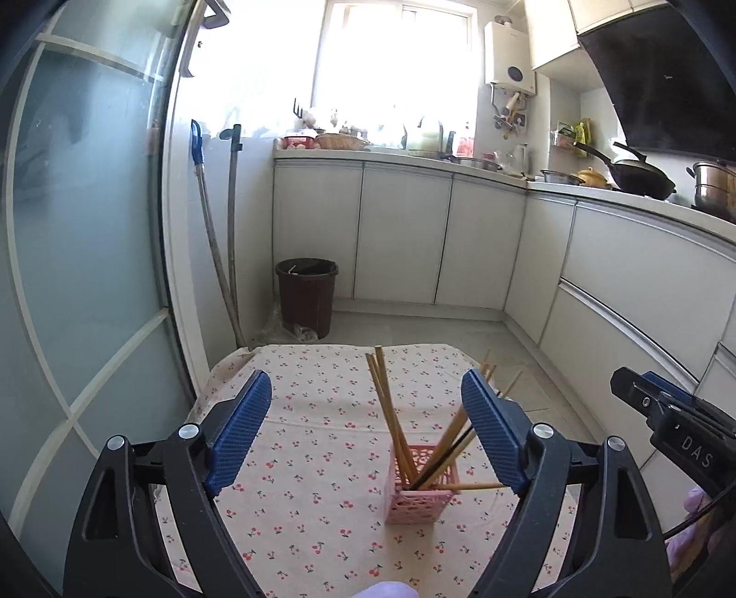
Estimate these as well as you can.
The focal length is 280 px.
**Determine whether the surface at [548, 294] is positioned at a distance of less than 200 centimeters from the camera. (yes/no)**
yes

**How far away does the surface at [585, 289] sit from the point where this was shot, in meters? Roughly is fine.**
0.79

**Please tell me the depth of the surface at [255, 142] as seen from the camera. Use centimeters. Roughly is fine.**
87

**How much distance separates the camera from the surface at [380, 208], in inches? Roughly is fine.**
48

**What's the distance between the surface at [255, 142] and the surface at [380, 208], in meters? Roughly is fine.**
0.61

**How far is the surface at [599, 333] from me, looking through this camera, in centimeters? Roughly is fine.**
70

